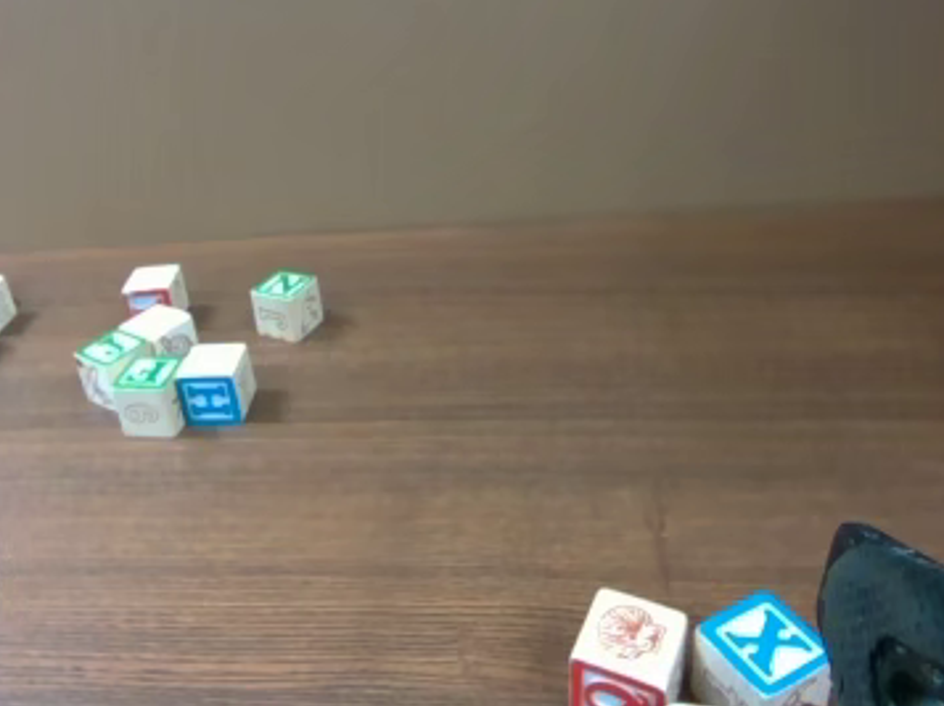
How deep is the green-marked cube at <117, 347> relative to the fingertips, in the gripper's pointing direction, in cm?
32 cm.

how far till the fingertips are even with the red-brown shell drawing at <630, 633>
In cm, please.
12 cm.

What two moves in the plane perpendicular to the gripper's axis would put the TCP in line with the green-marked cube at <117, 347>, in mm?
156 mm left, 166 mm down.

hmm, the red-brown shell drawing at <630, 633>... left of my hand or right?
Right.

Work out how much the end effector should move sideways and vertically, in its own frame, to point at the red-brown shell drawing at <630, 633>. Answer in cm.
7 cm right, 15 cm down.

